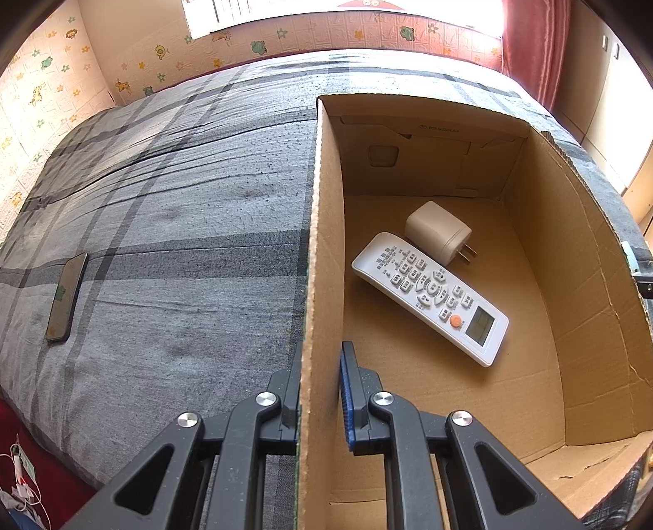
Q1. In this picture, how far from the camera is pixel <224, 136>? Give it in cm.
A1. 39.6 centimetres

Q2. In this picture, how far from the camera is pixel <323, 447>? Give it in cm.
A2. 7.3 centimetres

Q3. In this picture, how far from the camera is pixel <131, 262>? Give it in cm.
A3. 25.3 centimetres

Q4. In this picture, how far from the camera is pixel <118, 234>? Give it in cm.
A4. 28.7 centimetres

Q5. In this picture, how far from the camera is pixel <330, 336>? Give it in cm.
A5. 9.5 centimetres

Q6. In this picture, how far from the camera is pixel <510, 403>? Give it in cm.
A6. 14.0 centimetres

